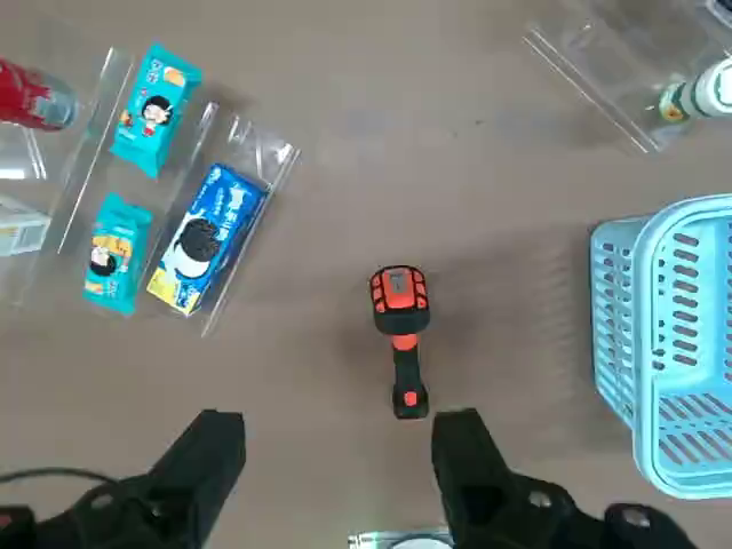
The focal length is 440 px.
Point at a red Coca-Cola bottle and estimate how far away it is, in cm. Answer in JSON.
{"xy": [39, 102], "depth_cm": 38.2}
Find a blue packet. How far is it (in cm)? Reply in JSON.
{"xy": [168, 79], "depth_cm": 44.4}
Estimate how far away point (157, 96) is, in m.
0.447
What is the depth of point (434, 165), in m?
0.581
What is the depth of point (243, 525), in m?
0.703
